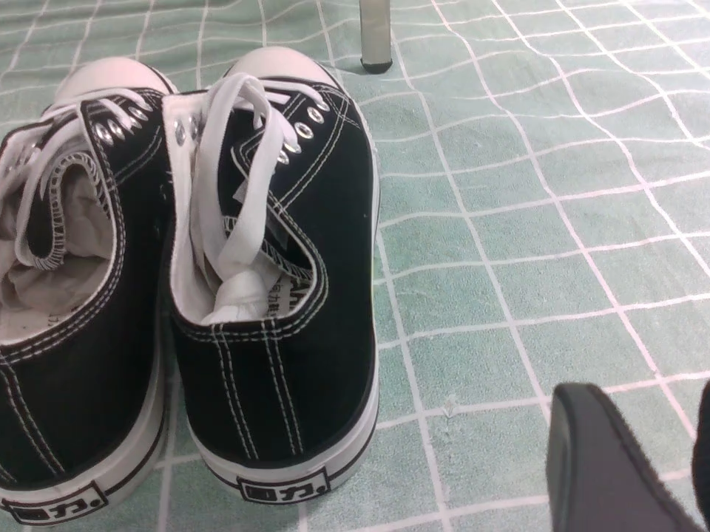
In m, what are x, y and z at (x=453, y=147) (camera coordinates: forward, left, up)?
(0.392, -0.058, 0.069)

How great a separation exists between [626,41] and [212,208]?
1.093 feet

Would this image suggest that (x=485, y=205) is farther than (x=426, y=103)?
No

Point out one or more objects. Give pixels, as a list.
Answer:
- sneakers [262,296]

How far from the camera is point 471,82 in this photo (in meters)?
0.440

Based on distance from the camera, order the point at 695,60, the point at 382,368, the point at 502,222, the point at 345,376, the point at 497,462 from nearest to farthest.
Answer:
the point at 345,376 < the point at 497,462 < the point at 382,368 < the point at 502,222 < the point at 695,60

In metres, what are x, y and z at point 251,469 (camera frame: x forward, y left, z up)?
(0.208, 0.032, -0.063)

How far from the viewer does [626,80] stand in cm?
39.4

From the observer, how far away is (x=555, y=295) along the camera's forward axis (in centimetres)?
28.9

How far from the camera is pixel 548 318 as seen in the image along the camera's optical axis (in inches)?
11.05

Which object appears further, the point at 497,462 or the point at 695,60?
the point at 695,60

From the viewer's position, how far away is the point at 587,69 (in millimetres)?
415

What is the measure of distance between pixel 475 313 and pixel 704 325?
90mm

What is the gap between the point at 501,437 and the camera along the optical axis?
0.247 metres

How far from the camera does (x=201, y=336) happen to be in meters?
0.183

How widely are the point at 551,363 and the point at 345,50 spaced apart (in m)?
0.341

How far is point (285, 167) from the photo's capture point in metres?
0.206

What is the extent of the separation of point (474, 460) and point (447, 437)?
15mm
